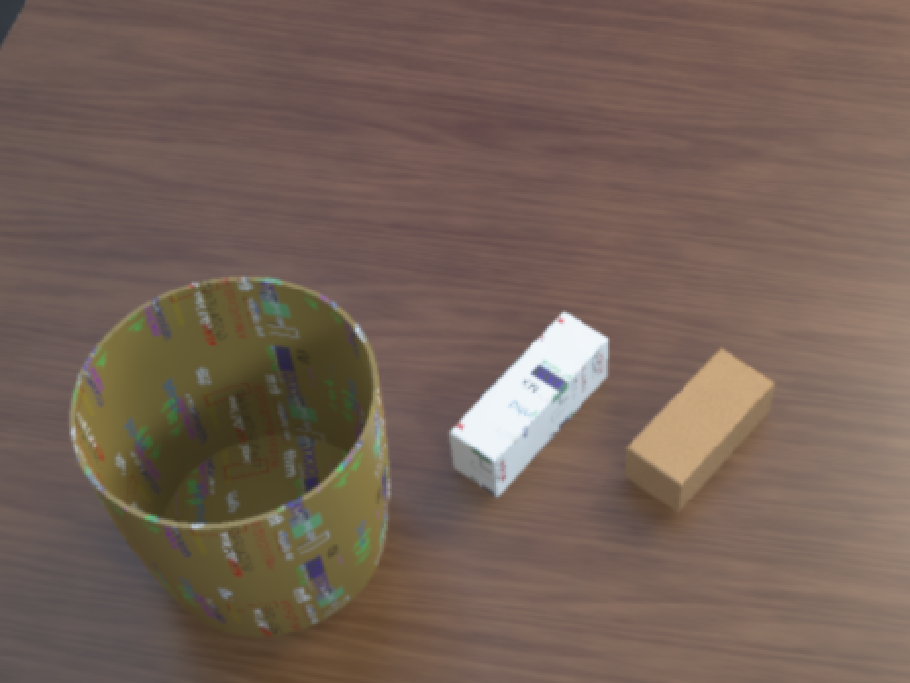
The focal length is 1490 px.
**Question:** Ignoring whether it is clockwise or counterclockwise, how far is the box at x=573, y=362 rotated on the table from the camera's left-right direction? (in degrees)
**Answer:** 50°

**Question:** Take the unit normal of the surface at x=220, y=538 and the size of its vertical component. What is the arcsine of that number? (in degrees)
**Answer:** 0°

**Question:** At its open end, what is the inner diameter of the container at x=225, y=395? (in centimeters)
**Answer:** 12.6 cm

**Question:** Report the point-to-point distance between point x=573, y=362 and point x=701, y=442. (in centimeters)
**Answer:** 7.7 cm

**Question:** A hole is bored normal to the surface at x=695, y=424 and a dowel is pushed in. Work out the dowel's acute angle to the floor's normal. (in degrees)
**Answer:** 0°

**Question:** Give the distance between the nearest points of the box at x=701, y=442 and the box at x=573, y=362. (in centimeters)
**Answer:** 4.4 cm

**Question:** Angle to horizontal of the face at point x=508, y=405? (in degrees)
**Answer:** 0°

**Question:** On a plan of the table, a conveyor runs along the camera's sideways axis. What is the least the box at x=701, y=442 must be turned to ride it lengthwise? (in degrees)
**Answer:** 48°

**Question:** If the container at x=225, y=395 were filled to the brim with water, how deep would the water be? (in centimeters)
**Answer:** 11.6 cm

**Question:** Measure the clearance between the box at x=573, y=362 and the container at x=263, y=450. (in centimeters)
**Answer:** 3.4 cm

